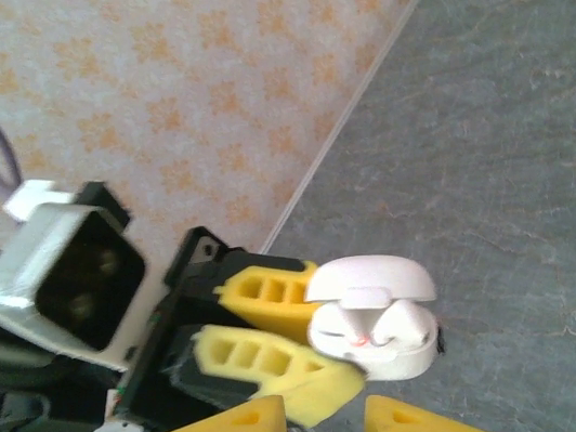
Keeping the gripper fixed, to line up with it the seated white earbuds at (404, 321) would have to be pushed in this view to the left.
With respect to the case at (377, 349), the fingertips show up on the left side of the frame.
